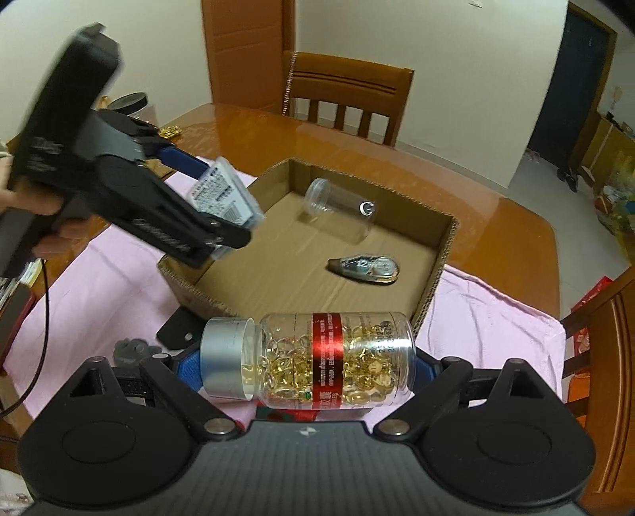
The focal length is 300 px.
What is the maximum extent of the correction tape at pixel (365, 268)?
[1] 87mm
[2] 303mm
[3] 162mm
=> [1]
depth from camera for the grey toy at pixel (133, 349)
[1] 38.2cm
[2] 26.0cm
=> [2]
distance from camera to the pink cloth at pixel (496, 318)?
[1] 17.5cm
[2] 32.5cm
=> [2]
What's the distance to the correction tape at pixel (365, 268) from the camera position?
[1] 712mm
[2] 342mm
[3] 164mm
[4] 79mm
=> [2]
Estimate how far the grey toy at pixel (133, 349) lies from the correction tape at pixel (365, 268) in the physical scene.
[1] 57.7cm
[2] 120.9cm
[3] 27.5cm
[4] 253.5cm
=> [3]
